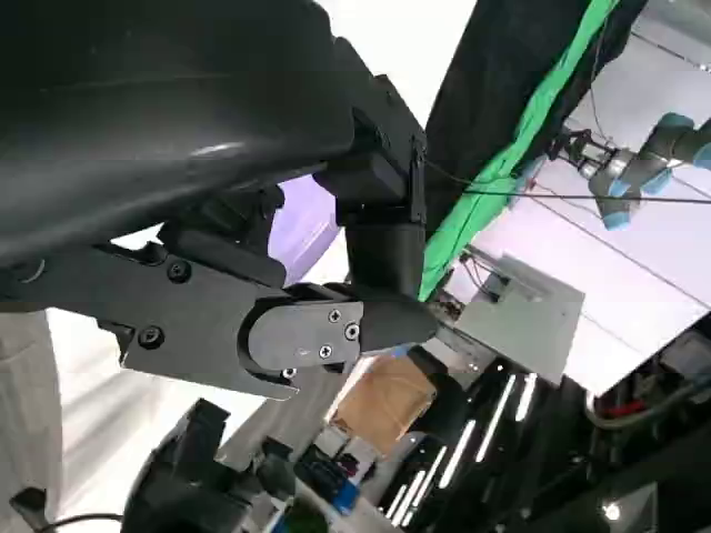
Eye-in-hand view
### Say the depth of the surface at (x=564, y=150). Give it in metres. Round it. Reply in plain English.
From the viewpoint of this photo, the surface at (x=564, y=150) is 1.3 m away.

### Which is nearest the camera out of the surface at (x=488, y=205) and the surface at (x=544, y=107)? Reply in plain English.
Between the surface at (x=488, y=205) and the surface at (x=544, y=107), the one closer to the camera is the surface at (x=544, y=107).

### Distance of the surface at (x=331, y=484) from the lens (metres)? Round it. Reply in plain English.
From the lens, the surface at (x=331, y=484) is about 5.2 m away.

### How far does the surface at (x=656, y=325) sit from the surface at (x=488, y=205) (metres)? Round it. Reply in plain English.
The actual distance between the surface at (x=488, y=205) and the surface at (x=656, y=325) is close to 1.4 m.

